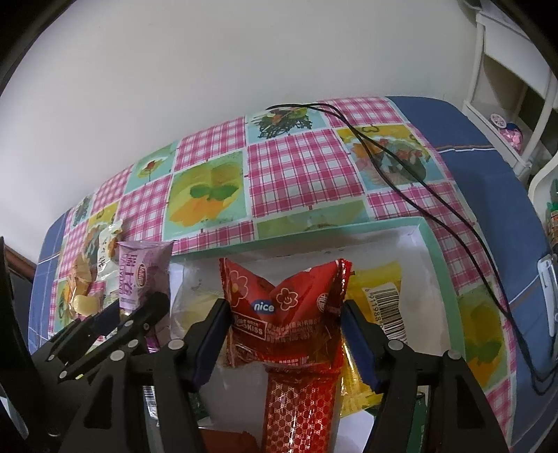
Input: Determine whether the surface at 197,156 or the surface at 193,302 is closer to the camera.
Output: surface at 193,302
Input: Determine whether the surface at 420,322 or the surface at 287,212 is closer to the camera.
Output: surface at 420,322
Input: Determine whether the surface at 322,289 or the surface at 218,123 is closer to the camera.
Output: surface at 322,289
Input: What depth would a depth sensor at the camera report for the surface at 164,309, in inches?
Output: 5.7
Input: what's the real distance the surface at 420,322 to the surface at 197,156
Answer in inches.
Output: 13.8
